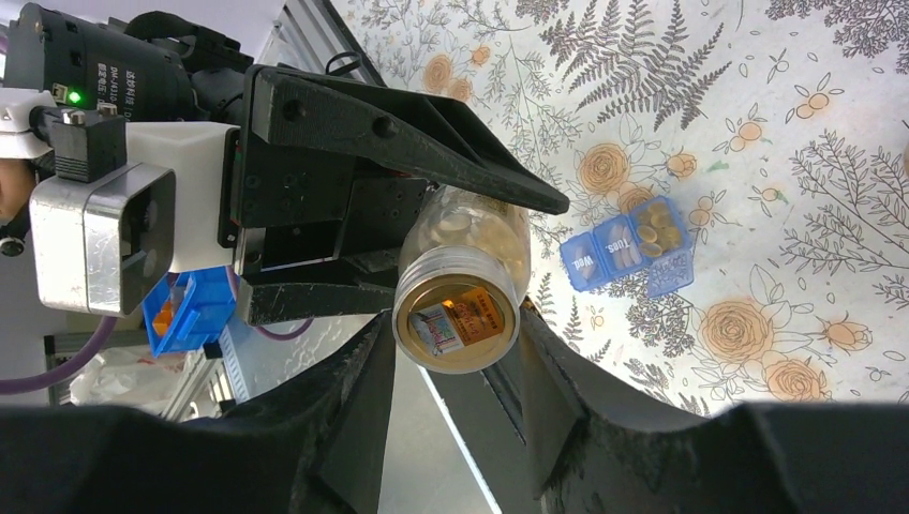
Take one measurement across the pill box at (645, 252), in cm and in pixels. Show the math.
True size: about 8.4 cm
Edge pixels: (574, 286), (687, 233)
Size in pixels = sqrt((687 - 574)^2 + (286 - 233)^2) = 125 px
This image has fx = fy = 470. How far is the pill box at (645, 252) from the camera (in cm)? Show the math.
Depth = focal length * true size / size in pixels = 470 * 8.4 / 125 = 31.6 cm
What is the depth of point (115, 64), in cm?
18.9
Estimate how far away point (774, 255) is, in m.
0.28
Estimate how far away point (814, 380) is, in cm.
26.7
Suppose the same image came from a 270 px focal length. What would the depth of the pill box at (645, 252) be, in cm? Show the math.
Depth = focal length * true size / size in pixels = 270 * 8.4 / 125 = 18.1 cm
